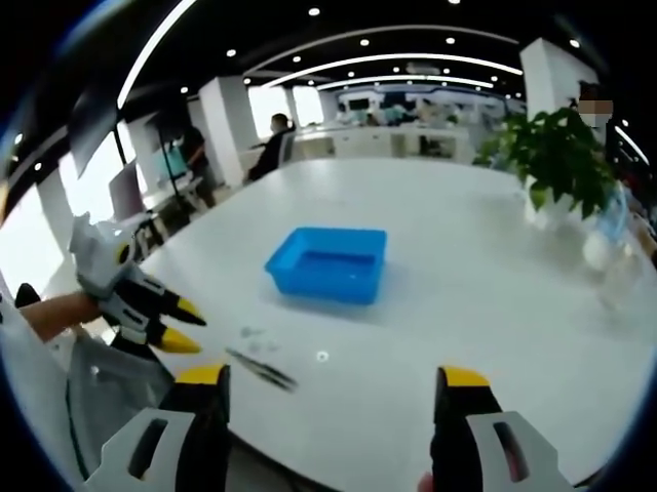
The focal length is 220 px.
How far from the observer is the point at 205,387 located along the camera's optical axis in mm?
75

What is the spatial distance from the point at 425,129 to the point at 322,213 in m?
2.538

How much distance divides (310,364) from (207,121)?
4.295m

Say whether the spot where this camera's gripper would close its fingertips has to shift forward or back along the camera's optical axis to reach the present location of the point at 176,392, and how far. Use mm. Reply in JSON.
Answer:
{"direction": "back", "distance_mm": 60}

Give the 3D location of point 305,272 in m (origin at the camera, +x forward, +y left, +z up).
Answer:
(0.302, 0.036, -0.016)

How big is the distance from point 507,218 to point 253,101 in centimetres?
509.9

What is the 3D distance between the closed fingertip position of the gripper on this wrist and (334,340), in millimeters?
146

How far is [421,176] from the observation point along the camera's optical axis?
0.714m

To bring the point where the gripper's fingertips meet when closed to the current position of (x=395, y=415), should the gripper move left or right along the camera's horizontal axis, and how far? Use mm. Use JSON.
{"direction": "right", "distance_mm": 63}

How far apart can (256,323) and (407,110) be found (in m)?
5.493

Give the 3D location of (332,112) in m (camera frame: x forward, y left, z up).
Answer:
(4.872, -0.023, 3.997)

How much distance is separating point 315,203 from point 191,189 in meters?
1.878

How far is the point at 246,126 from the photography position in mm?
3257

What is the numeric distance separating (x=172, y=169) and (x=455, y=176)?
1925 mm

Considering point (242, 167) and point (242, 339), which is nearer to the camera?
point (242, 339)

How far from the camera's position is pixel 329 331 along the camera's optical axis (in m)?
0.279

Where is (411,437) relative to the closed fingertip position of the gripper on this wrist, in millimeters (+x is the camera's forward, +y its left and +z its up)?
(27, -76, -115)

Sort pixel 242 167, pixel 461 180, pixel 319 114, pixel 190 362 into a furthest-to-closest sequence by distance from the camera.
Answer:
pixel 319 114 > pixel 242 167 > pixel 461 180 > pixel 190 362

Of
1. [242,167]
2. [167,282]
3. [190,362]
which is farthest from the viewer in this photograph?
[242,167]

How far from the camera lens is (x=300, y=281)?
31.6 centimetres

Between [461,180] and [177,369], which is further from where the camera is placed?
[461,180]

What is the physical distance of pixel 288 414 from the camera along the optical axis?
19.2 cm

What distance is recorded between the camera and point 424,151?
3.918 m

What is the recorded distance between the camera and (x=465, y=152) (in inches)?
76.26

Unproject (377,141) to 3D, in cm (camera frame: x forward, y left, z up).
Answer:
(230.3, -55.4, 143.1)

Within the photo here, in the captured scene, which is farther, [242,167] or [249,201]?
[242,167]

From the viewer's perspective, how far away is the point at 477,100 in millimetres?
3024
